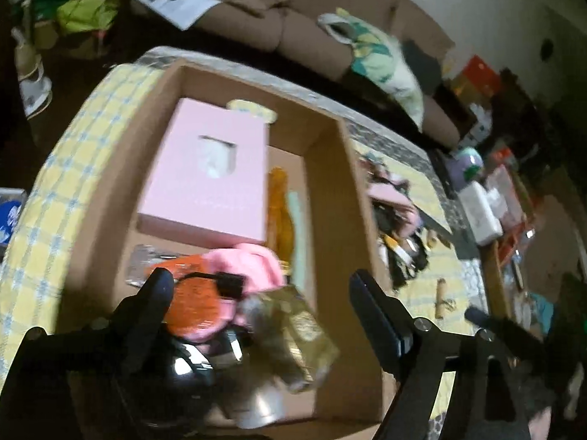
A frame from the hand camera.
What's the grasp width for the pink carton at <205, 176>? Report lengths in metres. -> 0.117 m.
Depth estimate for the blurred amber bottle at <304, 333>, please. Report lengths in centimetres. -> 16.4 cm.
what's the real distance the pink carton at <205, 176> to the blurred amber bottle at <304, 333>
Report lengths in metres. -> 0.167 m.
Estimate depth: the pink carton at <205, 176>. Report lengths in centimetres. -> 24.5 cm.
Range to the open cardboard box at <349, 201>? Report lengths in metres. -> 0.260 m.
